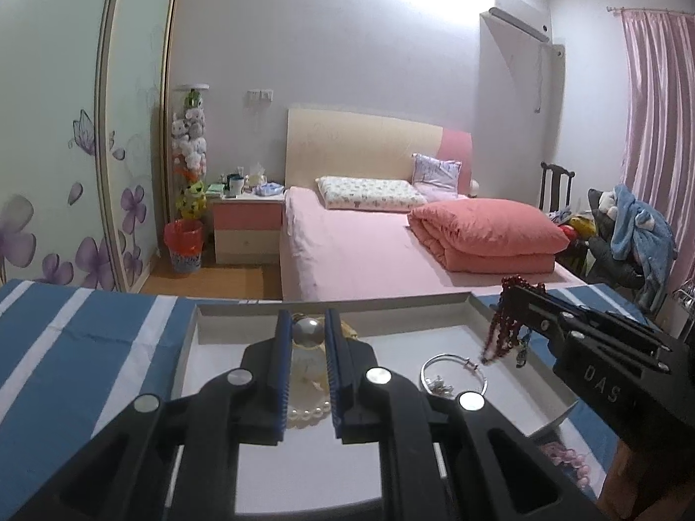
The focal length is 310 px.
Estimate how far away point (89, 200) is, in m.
1.08
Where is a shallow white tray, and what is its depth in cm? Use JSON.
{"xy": [310, 475], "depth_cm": 16.3}
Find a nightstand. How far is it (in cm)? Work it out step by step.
Pixel: (247, 221)
Endpoints: (247, 193), (248, 264)
Span in the image = √((248 - 247)² + (264 - 193)²) = 71 px
Actual span ≈ 46.3 cm
Distance from the camera = focal length × actual span / span in the image = 310 × 46.3 / 71 = 202.2 cm
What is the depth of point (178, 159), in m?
1.82
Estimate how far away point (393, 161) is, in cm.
210.6
